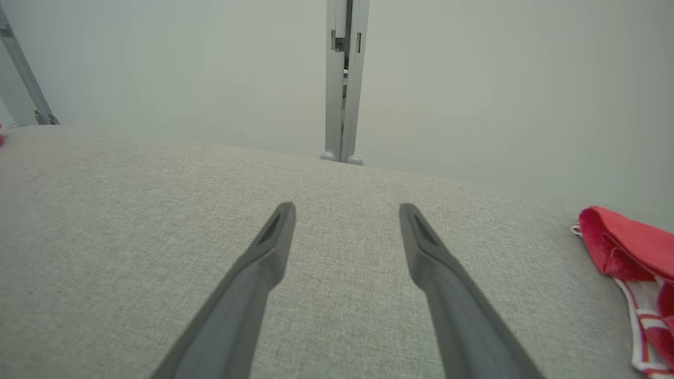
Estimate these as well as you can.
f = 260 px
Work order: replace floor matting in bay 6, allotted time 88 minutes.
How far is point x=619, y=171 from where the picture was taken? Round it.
52 cm.
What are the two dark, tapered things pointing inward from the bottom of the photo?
They are the fingers of a gripper.
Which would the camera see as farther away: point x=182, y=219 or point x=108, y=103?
Point x=108, y=103.
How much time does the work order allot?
88 minutes
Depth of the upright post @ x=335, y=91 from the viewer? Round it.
57 cm.
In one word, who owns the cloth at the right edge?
Unknown
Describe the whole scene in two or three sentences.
A speckled grey surface stretches away from the camera, with two dark gripper fingers reaching in from the bottom. Folded red cloth with some white lies at the right edge. Behind the surface is a plain pale backdrop with light-coloured metal uprights near the middle and at the left.
